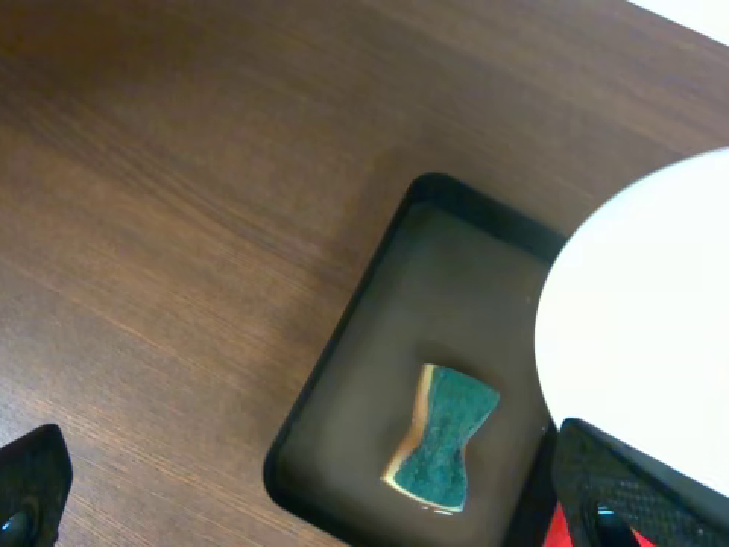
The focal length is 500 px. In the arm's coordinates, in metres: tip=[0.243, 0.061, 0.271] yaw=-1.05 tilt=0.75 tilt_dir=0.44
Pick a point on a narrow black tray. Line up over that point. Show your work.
Narrow black tray: at (438, 190)
Going straight down, the gripper lands at: (286, 431)
Gap right in the picture ≈ 0.121 m
Gap up in the picture ≈ 0.190 m
Picture right, in the arm's axes = (cos(yaw), sin(yaw)) = (cos(-1.05), sin(-1.05)) = (0.498, -0.867)
Picture up, in the arm's axes = (-sin(yaw), cos(yaw)) = (0.867, 0.498)
Move = gap right × picture right + gap up × picture up = 0.121 × (0.498, -0.867) + 0.190 × (0.867, 0.498) = (0.225, -0.010) m
New position = tip + move = (0.243, 0.061) + (0.225, -0.010) = (0.468, 0.051) m
Distance to move = √(0.225² + (-0.010)²) = 0.225 m
Lined up before the move (within 0.02 m)? 0.225 ≥ 0.02, so no
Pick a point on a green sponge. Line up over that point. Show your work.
Green sponge: at (457, 400)
Going straight down, the gripper lands at: (286, 431)
Gap right in the picture ≈ 0.121 m
Gap up in the picture ≈ 0.022 m
Picture right, in the arm's axes = (cos(yaw), sin(yaw)) = (cos(-1.05), sin(-1.05)) = (0.498, -0.867)
Picture up, in the arm's axes = (-sin(yaw), cos(yaw)) = (0.867, 0.498)
Move = gap right × picture right + gap up × picture up = 0.121 × (0.498, -0.867) + 0.022 × (0.867, 0.498) = (0.079, -0.094) m
New position = tip + move = (0.243, 0.061) + (0.079, -0.094) = (0.322, -0.033) m
Distance to move = √(0.079² + (-0.094)²) = 0.123 m
Lined up before the move (within 0.02 m)? 0.123 ≥ 0.02, so no
